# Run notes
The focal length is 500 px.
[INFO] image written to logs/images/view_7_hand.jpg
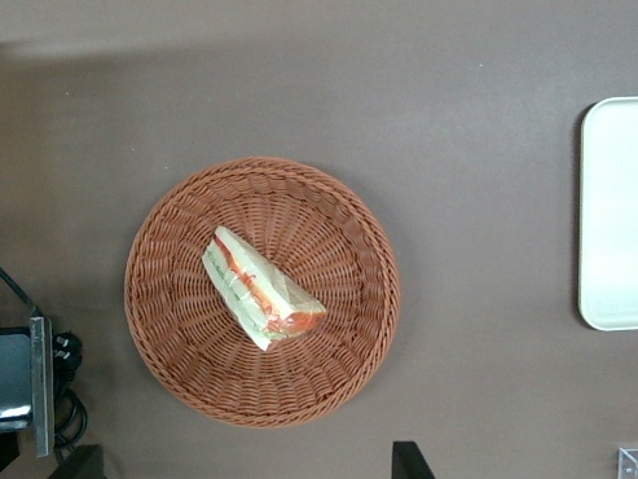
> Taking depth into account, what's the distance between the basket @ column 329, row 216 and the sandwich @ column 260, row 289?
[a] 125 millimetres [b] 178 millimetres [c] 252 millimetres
a
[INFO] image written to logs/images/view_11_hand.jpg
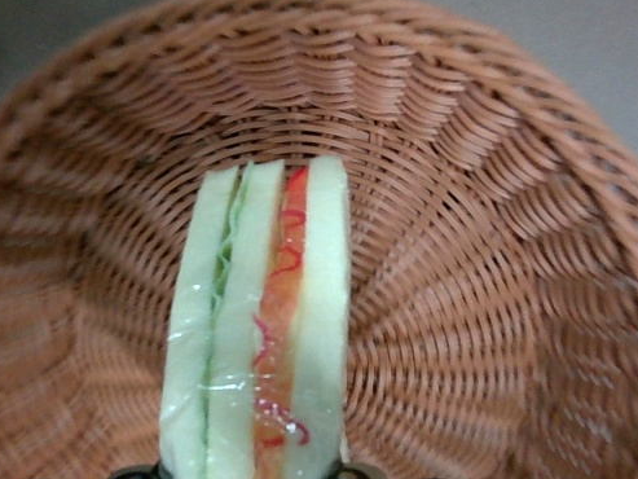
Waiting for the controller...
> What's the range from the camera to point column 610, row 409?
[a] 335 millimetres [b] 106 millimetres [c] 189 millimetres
c
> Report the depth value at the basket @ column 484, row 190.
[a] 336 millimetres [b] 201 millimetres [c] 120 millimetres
b
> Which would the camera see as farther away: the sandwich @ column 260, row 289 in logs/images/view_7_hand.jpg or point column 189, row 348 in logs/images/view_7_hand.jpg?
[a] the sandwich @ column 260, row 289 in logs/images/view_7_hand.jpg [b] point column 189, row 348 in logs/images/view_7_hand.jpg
b
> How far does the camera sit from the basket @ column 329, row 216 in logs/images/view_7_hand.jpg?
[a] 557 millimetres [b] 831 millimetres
a
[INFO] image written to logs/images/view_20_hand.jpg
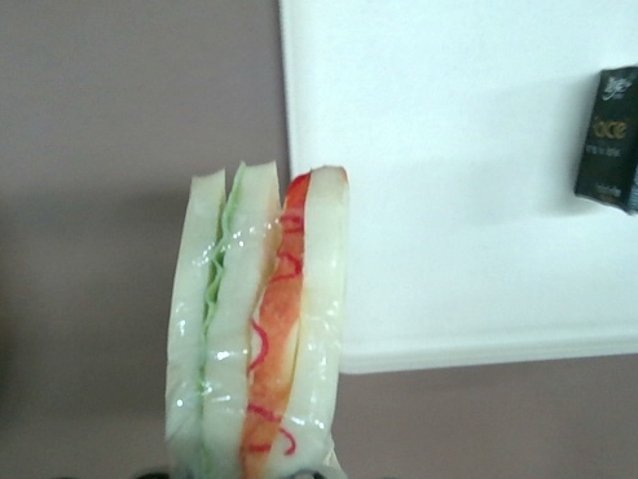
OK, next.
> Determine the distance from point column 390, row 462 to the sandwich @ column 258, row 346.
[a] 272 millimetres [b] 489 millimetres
a
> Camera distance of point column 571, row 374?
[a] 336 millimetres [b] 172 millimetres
a
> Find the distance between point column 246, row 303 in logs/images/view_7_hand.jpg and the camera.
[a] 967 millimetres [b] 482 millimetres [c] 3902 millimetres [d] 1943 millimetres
b
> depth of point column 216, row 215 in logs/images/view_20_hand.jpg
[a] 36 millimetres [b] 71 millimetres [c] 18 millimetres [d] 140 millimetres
d
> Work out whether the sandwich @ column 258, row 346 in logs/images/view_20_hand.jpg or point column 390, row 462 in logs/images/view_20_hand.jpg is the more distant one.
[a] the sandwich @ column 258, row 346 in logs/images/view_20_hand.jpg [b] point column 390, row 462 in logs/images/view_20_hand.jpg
b
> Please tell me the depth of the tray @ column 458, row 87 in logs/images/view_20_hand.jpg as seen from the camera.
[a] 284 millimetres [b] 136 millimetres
a
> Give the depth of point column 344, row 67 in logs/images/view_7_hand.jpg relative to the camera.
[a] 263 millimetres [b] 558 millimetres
b
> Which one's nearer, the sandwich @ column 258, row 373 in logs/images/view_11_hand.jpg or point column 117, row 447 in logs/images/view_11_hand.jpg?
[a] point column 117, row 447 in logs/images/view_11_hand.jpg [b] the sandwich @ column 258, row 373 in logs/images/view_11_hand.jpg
b
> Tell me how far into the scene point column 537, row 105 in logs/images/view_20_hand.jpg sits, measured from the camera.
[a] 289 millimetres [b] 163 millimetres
a
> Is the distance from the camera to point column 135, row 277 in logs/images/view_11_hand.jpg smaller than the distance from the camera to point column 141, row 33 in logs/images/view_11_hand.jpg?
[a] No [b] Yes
a
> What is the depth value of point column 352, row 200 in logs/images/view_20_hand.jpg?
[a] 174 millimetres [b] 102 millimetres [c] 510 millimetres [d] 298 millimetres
d
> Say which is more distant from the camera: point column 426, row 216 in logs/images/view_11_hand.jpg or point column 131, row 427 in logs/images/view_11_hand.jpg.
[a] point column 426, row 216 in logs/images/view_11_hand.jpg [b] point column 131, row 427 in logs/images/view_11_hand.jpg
b
